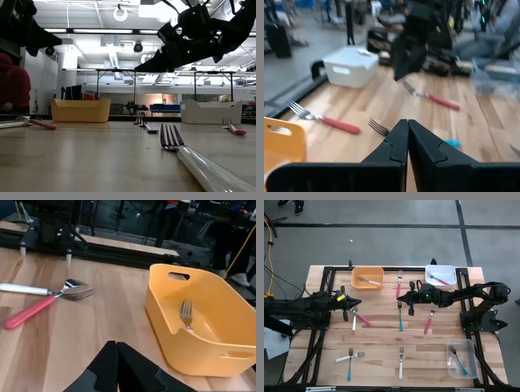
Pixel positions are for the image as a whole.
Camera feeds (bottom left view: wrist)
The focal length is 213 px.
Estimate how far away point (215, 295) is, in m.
0.39
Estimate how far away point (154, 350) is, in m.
0.33
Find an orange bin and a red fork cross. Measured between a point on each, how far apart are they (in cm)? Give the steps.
Orange bin: at (212, 323), depth ≈ 38.8 cm
Red fork cross: at (46, 299), depth ≈ 35.8 cm
Offset across the image ≈ 30.1 cm
Depth offset = 38.8 - 35.8 = 3.0 cm
Distance = √(offset across the image² + depth offset²) = √(30.1² + 3.0²) = 30.2 cm
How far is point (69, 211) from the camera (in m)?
0.47
